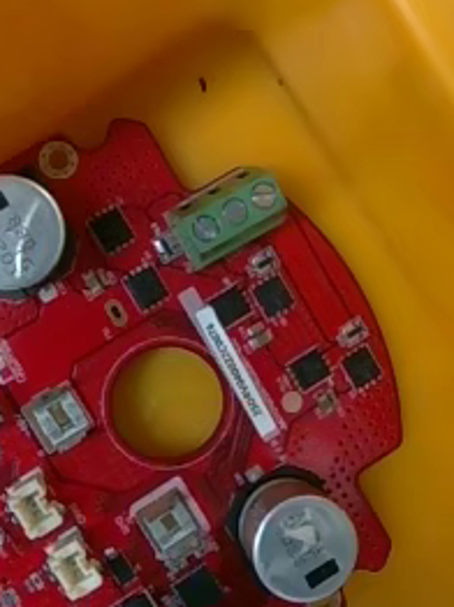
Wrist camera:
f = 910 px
The round red circuit board seen at (121, 418) has a depth from the camera of 15.0 centimeters.
From the viewpoint of this photo, the surface at (98, 575) is 14.0 centimeters away.
The surface at (293, 552) and the round red circuit board seen at (121, 418) are 3.6 centimeters apart.
The camera sees the surface at (42, 320) at a depth of 14.5 centimeters.
Looking through the camera, the surface at (140, 575) is about 14.7 centimeters away.
The camera sees the surface at (293, 552) at a depth of 13.5 centimeters.
The surface at (221, 508) is at a depth of 15.0 centimeters.
